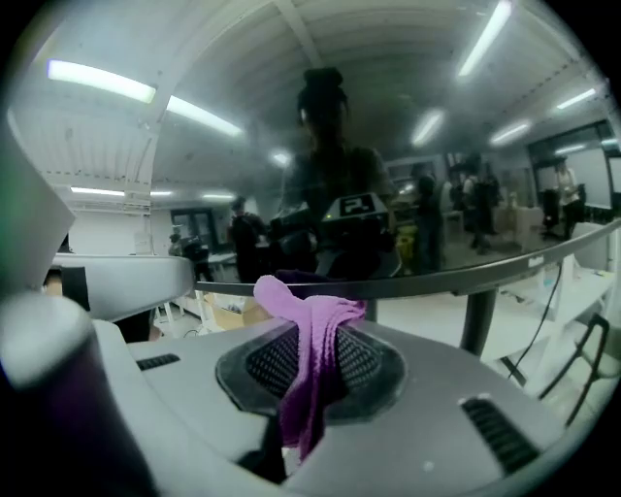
The actual distance between the surface at <206, 329> and the surface at <206, 315> is close to 104 mm.
The surface at <206, 315> appears at a camera distance of 830 mm.
The distance between the lens and the surface at <206, 329> is 814 mm.
